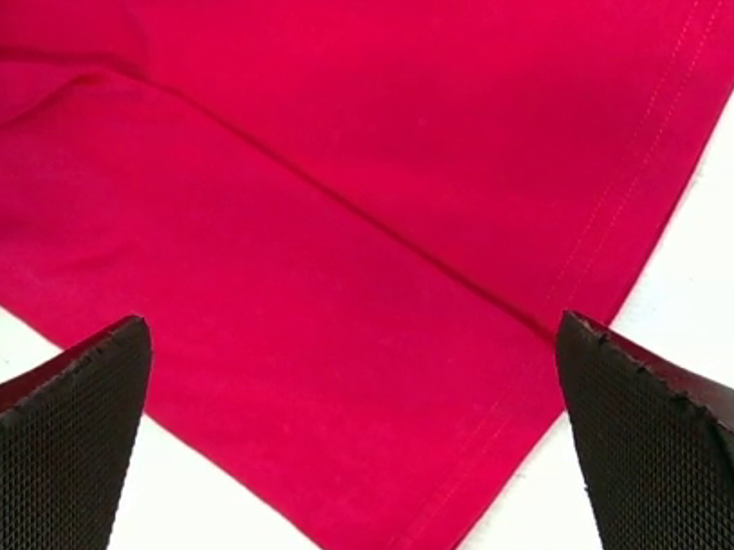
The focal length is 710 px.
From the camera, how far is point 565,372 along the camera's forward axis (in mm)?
148

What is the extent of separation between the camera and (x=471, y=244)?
0.878 feet

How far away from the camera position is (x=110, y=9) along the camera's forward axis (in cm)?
28.3

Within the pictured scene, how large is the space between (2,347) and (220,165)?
0.535 feet

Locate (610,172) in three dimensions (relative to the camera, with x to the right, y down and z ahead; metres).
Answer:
(0.085, -0.036, 0.246)

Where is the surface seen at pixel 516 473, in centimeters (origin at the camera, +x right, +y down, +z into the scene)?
(5.9, 7.8, 28.7)

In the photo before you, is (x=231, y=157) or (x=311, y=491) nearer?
(x=231, y=157)

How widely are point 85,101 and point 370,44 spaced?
12.8cm

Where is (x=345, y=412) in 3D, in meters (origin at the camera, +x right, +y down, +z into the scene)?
(-0.009, 0.057, 0.301)

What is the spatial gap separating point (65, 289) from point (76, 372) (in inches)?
9.31

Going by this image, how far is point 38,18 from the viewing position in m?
0.295

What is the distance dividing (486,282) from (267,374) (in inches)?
4.06

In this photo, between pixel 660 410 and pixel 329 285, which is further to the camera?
pixel 329 285

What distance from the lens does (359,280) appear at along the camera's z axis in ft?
0.930

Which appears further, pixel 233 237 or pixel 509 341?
pixel 233 237

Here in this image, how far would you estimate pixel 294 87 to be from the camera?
0.891 ft

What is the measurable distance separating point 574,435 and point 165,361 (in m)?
0.223

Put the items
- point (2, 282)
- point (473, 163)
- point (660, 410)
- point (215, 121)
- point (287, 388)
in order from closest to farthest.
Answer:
point (660, 410) → point (473, 163) → point (215, 121) → point (287, 388) → point (2, 282)

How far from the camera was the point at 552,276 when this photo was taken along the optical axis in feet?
0.856

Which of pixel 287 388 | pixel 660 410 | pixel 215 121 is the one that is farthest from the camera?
pixel 287 388

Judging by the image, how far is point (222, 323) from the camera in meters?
0.307

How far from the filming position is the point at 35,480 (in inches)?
3.79
